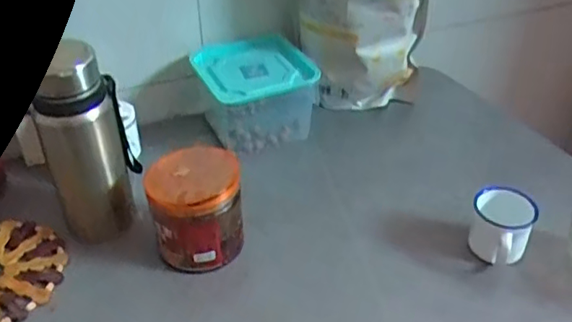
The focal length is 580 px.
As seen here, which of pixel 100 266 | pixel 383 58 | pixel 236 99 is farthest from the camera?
pixel 383 58

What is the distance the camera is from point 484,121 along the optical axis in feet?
2.681

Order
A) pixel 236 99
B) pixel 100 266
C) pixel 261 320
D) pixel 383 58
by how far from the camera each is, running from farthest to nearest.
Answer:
1. pixel 383 58
2. pixel 236 99
3. pixel 100 266
4. pixel 261 320

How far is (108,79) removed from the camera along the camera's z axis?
59.2 cm

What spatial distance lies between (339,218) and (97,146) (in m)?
0.284

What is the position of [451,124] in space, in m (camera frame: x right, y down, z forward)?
(0.240, -0.053, 0.841)

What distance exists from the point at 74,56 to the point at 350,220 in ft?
1.131

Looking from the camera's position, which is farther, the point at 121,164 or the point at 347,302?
the point at 121,164

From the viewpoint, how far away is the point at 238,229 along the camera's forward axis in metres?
0.631

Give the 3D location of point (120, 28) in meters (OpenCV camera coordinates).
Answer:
(-0.233, -0.186, 0.814)

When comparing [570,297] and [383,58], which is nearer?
[570,297]

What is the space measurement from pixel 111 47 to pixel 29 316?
407mm

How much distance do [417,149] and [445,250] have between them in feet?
0.864

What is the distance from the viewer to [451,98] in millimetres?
829

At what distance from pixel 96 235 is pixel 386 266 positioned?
325 millimetres

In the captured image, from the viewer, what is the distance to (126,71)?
0.848m

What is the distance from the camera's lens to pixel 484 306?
570mm

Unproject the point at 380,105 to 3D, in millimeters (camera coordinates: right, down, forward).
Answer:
(142, -83, 865)

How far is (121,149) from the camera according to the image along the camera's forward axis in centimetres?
63.2

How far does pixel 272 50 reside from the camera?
2.596 feet

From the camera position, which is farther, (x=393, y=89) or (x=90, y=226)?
(x=393, y=89)

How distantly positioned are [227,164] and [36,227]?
0.785 feet

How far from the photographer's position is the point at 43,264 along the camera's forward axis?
2.035 feet
